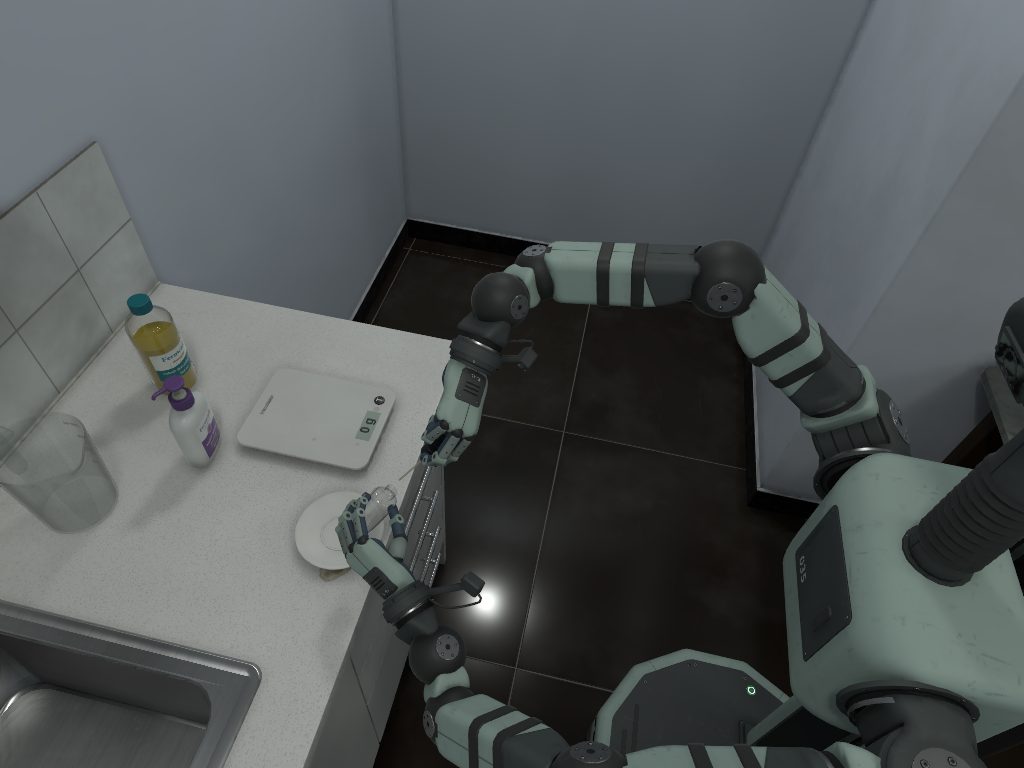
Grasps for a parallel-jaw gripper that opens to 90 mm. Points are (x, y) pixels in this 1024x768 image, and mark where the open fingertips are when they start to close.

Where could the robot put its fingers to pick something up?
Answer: [[166, 418], [197, 378]]

